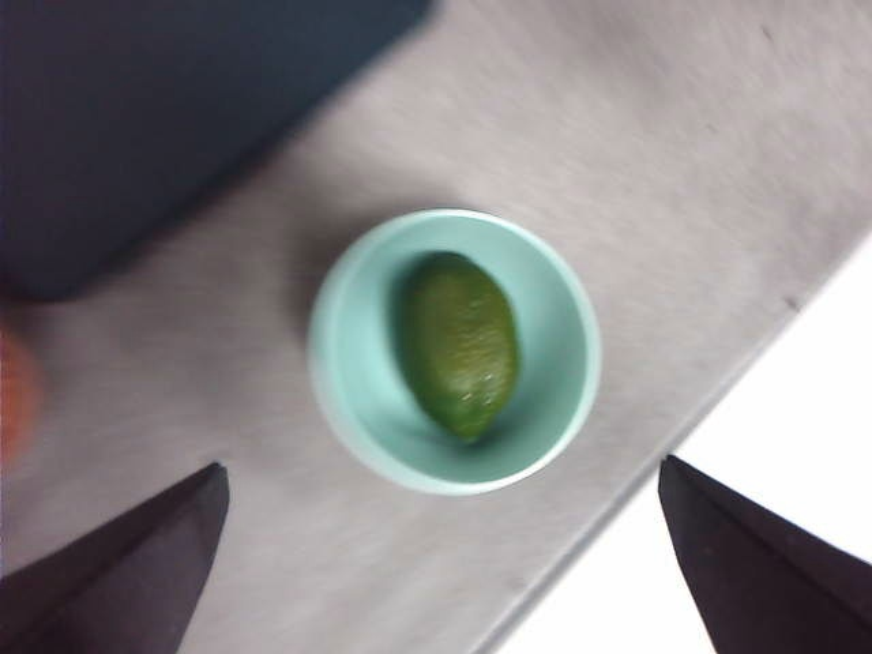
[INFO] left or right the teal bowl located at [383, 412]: Left
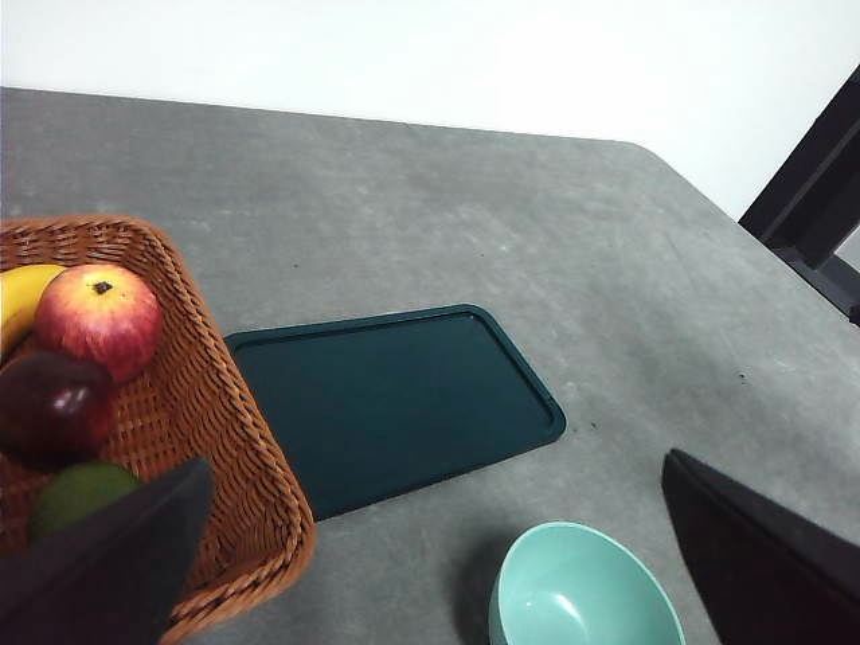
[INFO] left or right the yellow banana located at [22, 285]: Left
